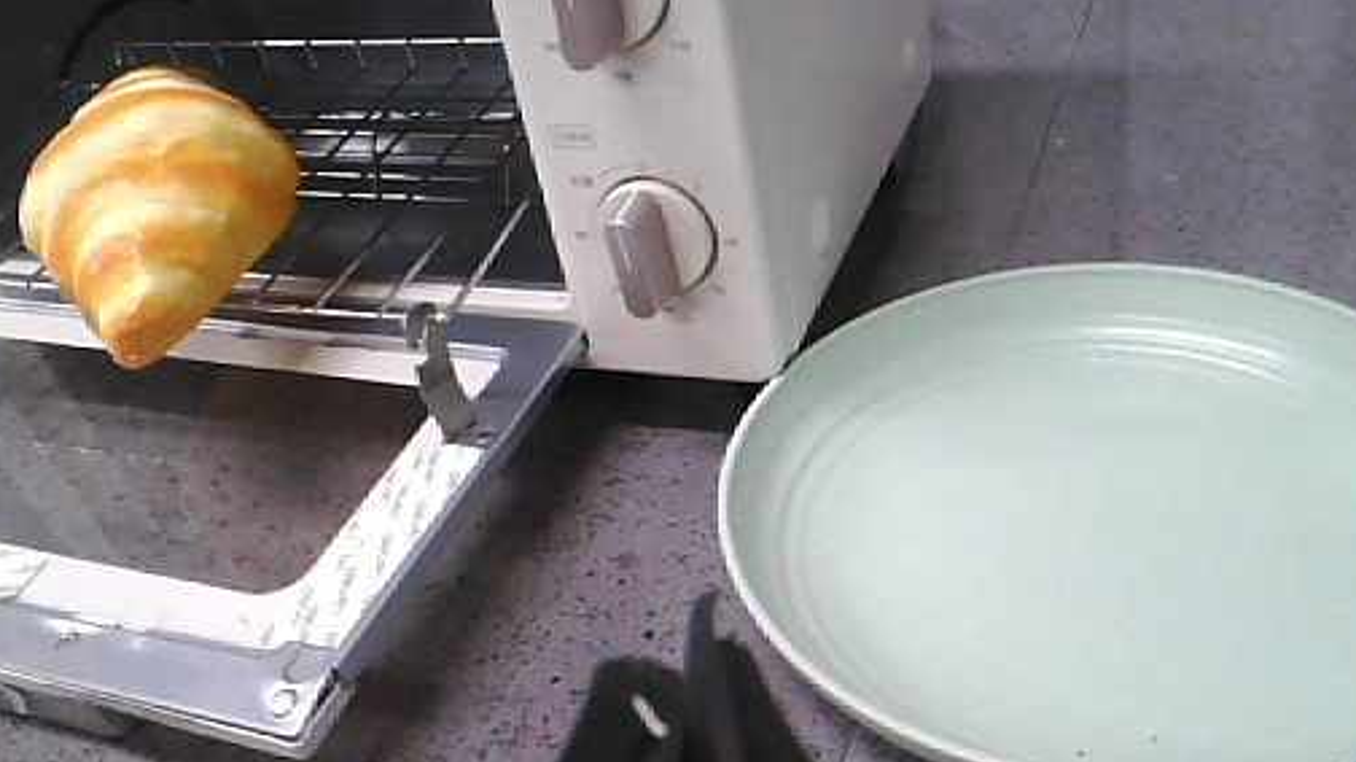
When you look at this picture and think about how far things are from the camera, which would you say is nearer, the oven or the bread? the oven
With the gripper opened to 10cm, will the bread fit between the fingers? yes
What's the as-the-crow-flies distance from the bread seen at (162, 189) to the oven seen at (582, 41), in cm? 13.7cm
